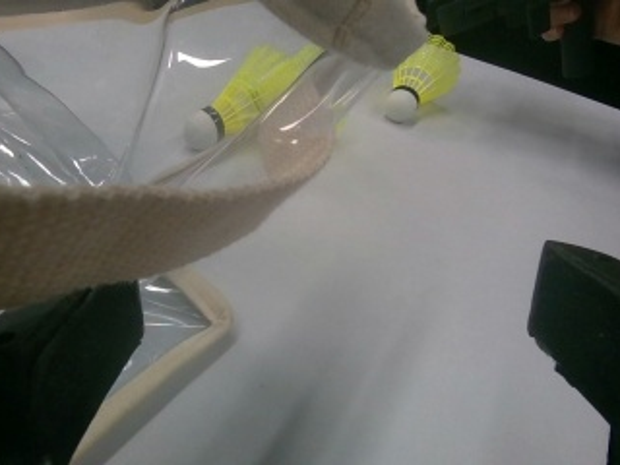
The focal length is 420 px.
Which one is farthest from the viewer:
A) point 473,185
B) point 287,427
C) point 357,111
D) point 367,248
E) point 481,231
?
point 357,111

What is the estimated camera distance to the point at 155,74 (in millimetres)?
350

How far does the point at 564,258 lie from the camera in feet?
0.265

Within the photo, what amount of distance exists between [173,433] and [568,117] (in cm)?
50.0

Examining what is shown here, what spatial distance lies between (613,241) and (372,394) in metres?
0.230

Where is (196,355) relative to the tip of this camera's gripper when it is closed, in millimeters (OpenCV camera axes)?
(-48, 39, 44)

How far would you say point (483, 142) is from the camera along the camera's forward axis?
37.2 cm

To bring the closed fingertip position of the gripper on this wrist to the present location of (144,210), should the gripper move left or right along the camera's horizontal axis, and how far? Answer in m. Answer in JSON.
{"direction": "left", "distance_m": 0.026}

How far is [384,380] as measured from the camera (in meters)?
0.178

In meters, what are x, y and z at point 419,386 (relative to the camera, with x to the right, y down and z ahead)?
(0.046, 0.065, 0.179)

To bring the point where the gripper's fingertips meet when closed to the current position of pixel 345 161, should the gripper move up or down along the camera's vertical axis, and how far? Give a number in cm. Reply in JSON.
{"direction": "up", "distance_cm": 5.8}

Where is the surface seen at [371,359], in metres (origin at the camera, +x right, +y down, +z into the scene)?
(0.026, 0.055, 0.184)

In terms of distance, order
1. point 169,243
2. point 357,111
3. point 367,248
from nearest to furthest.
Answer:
point 169,243, point 367,248, point 357,111

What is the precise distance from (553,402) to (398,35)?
0.181 m

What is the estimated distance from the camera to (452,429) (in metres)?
0.168

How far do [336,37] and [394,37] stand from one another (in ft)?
0.053

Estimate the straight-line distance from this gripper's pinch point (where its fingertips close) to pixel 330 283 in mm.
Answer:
100

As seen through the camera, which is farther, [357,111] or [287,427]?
[357,111]

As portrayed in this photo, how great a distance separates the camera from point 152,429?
14.3cm

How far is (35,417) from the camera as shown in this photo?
5.9 cm

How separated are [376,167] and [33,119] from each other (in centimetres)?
23.4

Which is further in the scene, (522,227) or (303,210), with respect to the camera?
(522,227)

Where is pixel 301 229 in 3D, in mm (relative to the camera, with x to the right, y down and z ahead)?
(-5, -2, 239)

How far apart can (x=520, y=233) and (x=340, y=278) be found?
139 mm

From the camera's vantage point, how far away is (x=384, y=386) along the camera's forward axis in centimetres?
17.6

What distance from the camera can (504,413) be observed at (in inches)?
7.01
